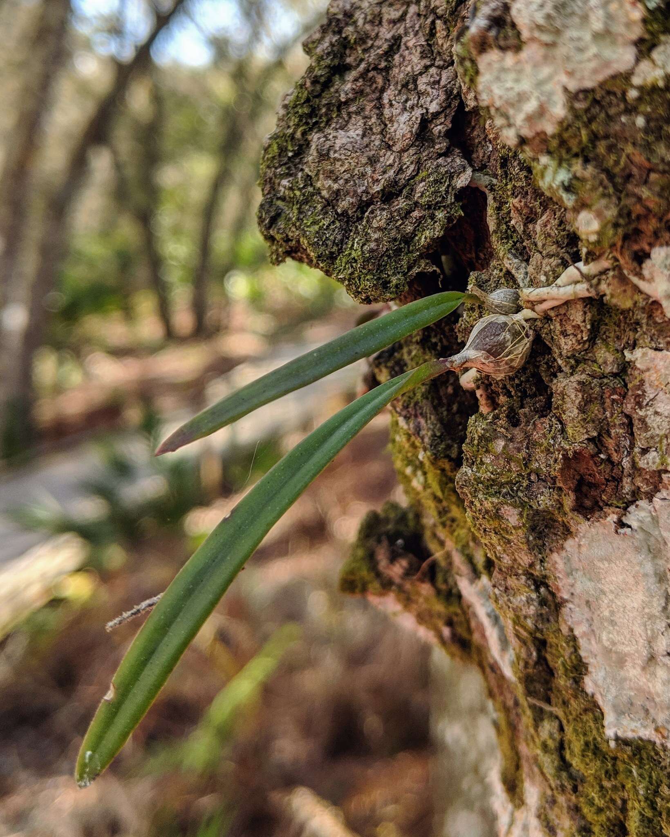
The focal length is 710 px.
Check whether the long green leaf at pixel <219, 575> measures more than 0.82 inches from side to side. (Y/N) N
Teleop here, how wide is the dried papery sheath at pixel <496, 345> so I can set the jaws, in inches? 0.5
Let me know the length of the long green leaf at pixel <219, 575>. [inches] 4.1
